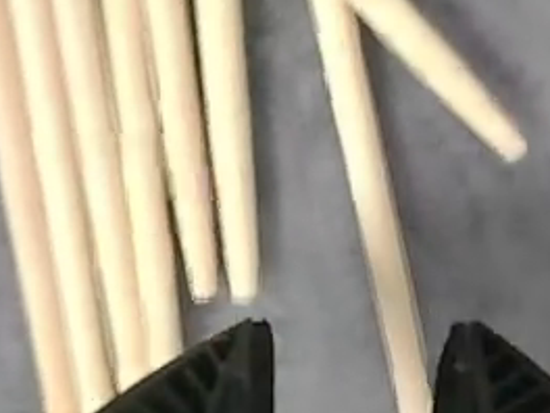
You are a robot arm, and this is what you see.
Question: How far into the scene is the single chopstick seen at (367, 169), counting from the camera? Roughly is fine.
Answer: 0.14m.

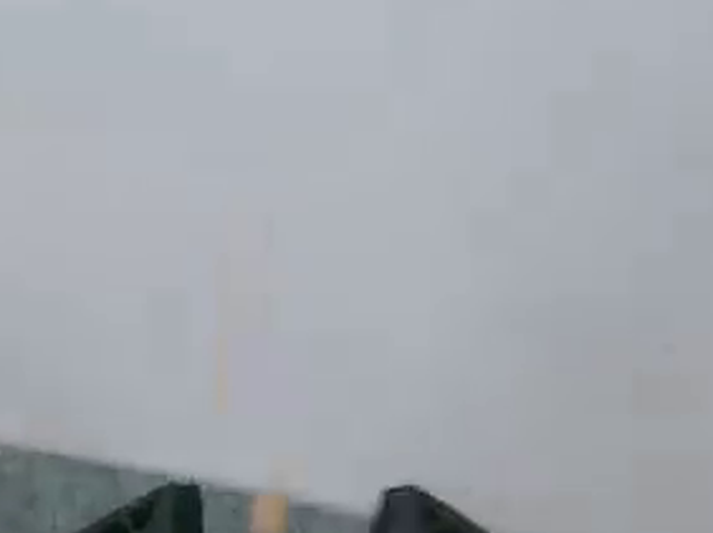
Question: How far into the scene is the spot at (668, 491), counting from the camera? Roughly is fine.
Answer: 0.44m.

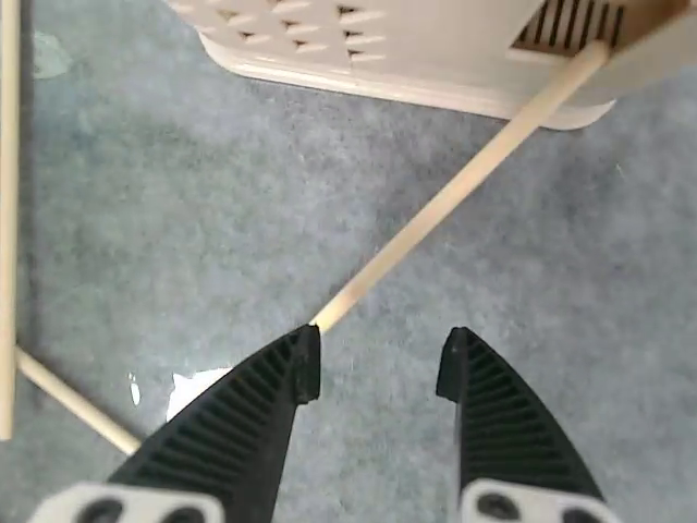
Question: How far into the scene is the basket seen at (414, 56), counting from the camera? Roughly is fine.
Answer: 0.13m.

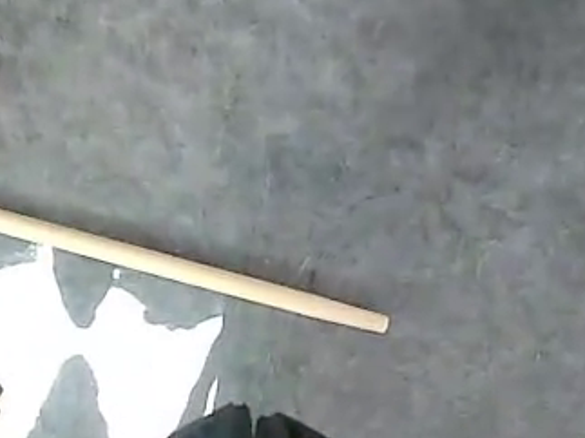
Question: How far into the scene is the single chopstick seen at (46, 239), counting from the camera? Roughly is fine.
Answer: 0.20m.

